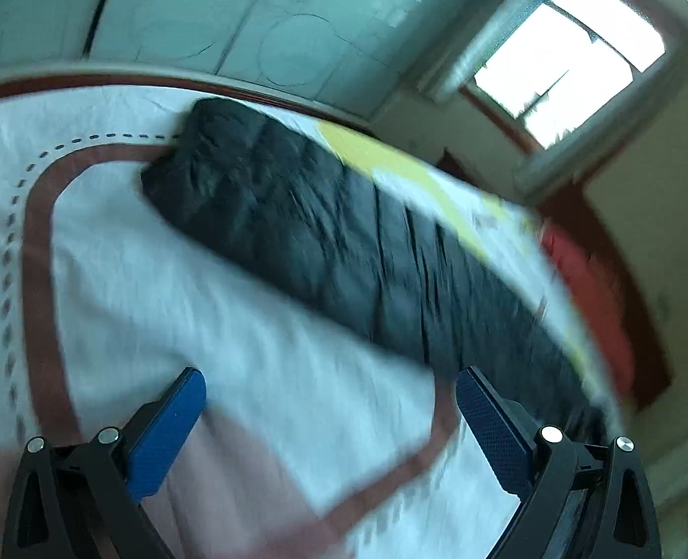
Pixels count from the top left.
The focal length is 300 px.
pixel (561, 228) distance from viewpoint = 145.0 centimetres.
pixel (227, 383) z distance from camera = 10.8 centimetres.
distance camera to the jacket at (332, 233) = 18.4 centimetres.
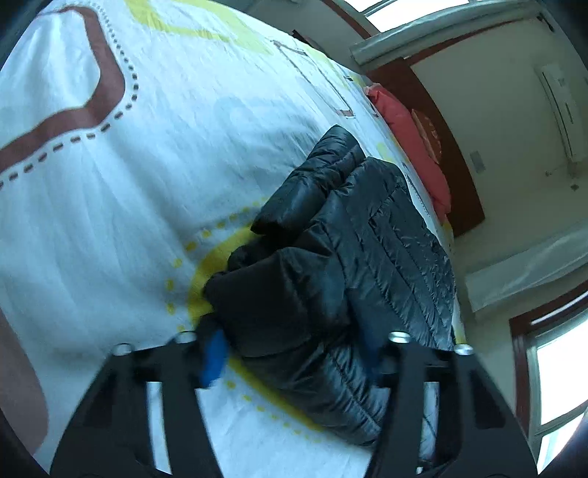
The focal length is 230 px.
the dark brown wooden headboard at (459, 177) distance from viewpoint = 137.4 centimetres.
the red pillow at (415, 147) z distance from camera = 108.1 centimetres.
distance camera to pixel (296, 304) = 9.1 centimetres.
